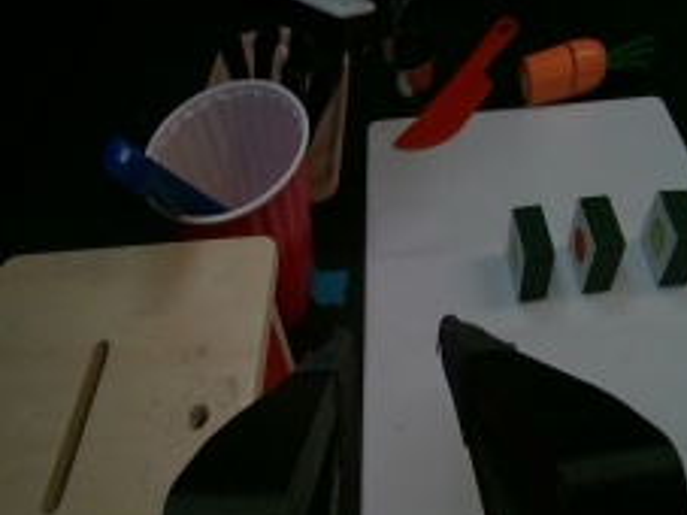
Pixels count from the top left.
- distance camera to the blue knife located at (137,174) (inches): 7.7
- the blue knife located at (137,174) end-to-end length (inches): 2.3
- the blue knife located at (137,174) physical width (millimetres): 17
